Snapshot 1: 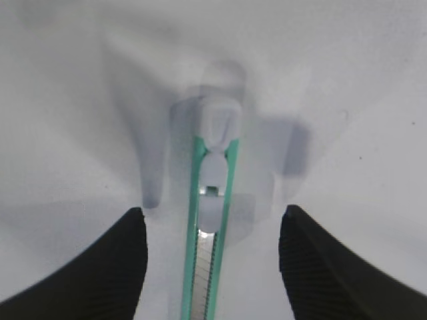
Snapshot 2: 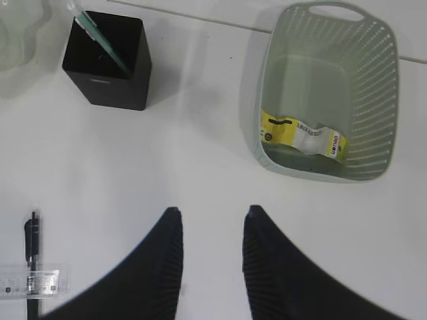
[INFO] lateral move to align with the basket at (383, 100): right 21.2 centimeters
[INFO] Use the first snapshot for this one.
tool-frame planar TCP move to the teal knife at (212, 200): right 0.0 centimeters; up 0.8 centimeters
